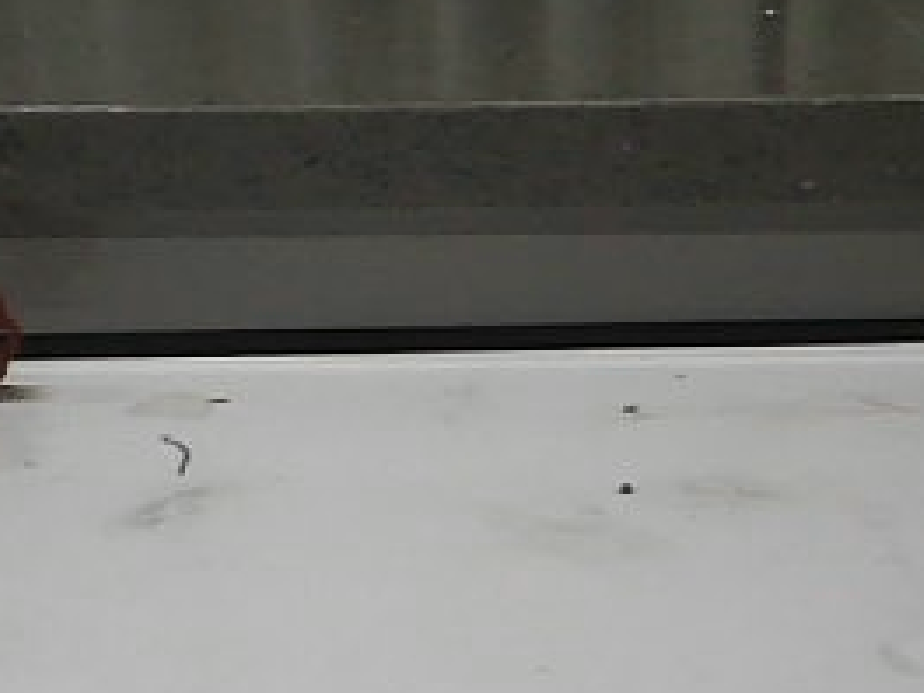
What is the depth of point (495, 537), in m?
0.52
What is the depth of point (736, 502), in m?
0.54
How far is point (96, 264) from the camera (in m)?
0.65
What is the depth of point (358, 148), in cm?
62.0
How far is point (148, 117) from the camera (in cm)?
61.8
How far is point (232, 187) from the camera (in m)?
0.62
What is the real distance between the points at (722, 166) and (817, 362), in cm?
8.3
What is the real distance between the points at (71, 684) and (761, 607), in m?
0.19
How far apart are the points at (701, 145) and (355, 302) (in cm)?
14.6
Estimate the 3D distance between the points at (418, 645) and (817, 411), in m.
0.21
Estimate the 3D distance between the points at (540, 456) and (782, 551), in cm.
10.3
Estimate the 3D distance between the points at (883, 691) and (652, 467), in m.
0.15
